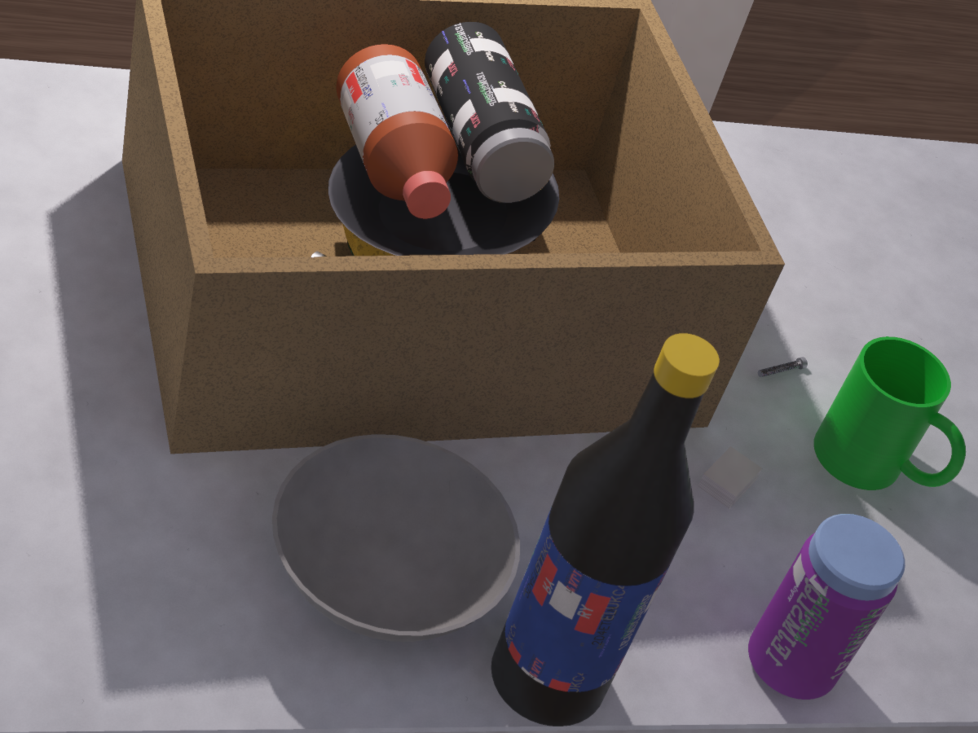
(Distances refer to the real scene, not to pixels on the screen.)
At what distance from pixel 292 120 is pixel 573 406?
0.328 m

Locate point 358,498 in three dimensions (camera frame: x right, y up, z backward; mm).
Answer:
(-87, -88, -1135)

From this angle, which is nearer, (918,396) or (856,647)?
(856,647)

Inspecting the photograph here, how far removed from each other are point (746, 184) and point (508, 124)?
0.382m

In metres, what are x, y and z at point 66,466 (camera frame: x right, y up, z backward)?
(-0.277, -0.066, -1.119)

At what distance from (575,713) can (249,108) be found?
0.541m

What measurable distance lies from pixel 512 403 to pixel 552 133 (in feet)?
1.010

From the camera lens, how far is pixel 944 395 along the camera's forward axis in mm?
1217

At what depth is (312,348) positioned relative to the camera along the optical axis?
1102 mm

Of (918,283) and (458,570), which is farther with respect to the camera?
(918,283)

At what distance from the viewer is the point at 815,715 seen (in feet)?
3.660

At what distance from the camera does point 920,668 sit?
3.814 ft

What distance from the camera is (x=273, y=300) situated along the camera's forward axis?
1.060m

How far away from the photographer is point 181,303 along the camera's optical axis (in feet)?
3.544

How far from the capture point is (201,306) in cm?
104.8

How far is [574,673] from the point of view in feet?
3.353

